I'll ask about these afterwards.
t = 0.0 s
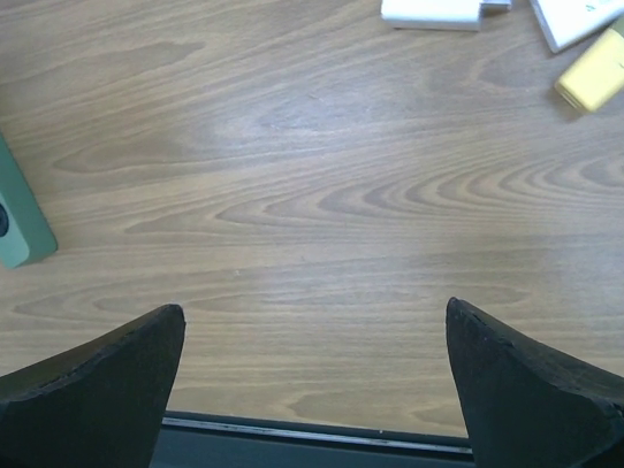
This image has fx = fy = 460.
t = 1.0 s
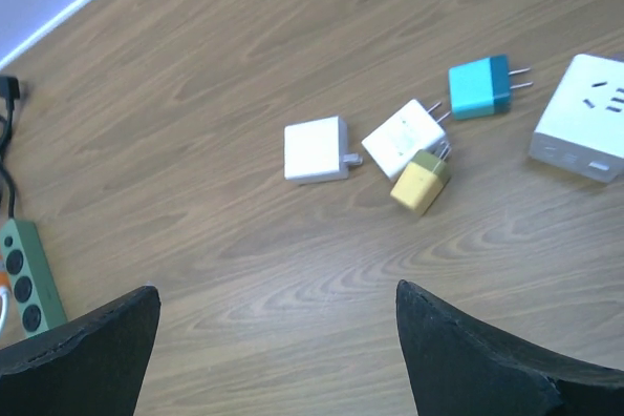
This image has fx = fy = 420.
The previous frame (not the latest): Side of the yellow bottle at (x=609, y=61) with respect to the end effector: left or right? Easy: right.
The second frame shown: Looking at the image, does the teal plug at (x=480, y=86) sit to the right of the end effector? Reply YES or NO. YES
